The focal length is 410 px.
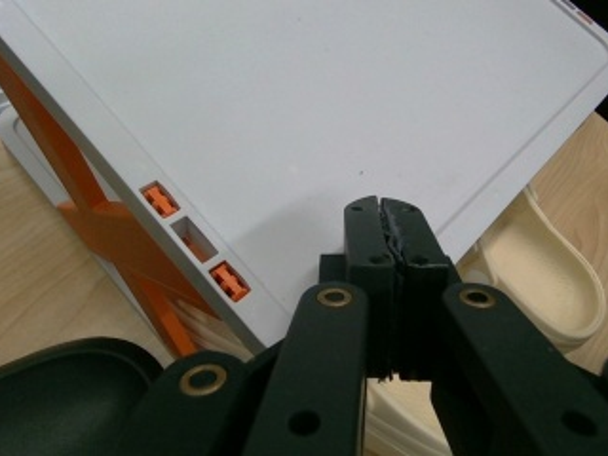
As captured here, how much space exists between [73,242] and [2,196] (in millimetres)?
53

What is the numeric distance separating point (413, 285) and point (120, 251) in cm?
13.9

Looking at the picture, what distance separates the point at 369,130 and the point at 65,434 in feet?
0.634

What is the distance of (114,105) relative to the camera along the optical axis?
11.8cm

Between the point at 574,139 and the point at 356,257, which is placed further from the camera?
the point at 574,139

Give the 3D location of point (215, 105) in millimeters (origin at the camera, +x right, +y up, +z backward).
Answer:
(-26, 37, -126)

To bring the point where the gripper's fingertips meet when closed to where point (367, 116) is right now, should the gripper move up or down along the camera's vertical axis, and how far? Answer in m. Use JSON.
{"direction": "up", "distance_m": 0.040}

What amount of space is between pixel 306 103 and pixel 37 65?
0.075 metres

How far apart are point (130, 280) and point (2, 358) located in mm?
93

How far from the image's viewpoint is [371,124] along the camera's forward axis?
13.7 centimetres

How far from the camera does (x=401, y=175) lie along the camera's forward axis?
130mm

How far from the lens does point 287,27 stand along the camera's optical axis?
0.486 feet

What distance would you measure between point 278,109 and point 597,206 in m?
0.410

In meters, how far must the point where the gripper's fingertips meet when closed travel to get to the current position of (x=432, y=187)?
0.033

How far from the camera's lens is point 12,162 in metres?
0.285

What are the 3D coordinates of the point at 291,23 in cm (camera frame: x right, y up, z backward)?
(-0.4, 7.4, -14.9)

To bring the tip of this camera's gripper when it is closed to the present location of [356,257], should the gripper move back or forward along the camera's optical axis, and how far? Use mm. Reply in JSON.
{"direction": "back", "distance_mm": 32}

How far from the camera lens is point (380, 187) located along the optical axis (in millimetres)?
124

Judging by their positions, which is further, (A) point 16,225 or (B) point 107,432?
(A) point 16,225

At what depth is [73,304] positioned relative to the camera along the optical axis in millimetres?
251

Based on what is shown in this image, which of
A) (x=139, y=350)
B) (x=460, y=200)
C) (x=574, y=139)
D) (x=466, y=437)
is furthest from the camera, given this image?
(x=574, y=139)

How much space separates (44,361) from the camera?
0.688ft

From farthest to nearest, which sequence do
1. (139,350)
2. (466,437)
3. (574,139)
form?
(574,139)
(139,350)
(466,437)

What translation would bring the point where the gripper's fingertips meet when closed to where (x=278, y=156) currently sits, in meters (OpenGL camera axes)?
(-0.027, 0.023, -0.013)

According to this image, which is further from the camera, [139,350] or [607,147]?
[607,147]

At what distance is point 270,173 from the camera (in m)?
0.119

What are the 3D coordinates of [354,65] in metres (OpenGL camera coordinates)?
(0.018, 0.059, -0.147)
